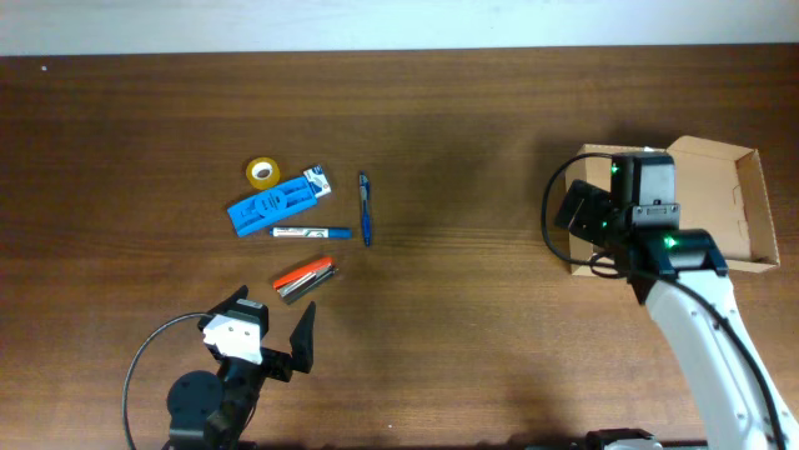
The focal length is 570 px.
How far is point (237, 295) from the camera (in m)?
0.76
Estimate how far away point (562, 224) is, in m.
0.75
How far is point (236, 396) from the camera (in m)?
0.66
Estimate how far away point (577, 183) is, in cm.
72.9
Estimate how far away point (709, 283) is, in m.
0.51
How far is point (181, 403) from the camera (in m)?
0.58
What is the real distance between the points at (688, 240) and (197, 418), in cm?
51.2
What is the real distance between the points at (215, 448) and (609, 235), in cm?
48.9
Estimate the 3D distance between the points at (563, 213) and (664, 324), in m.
0.25
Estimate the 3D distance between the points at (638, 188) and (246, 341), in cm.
48.3
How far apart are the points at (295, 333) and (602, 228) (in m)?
0.39
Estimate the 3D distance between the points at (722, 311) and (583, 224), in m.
0.24
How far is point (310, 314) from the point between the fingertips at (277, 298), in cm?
5.7
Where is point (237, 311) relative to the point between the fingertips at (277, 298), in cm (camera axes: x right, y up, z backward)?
-5.4, -1.8, 0.1
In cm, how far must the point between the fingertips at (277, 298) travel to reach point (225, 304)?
6.9
